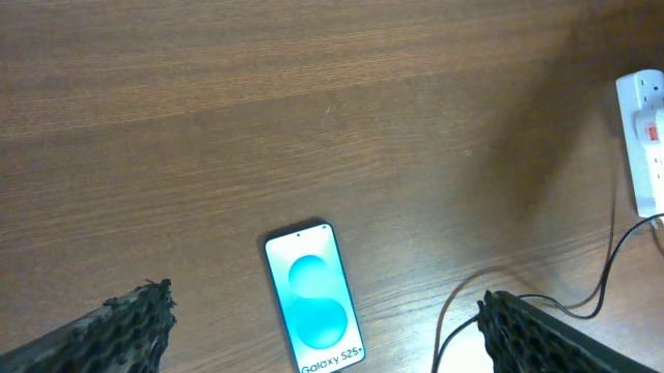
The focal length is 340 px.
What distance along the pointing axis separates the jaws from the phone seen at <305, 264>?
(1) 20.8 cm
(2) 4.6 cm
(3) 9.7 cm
(1) 20.8 cm
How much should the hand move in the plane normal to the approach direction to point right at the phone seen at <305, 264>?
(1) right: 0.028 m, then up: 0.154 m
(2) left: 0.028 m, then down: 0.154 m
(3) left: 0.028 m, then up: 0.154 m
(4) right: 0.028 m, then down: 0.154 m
(2) left: 0.028 m, then down: 0.154 m
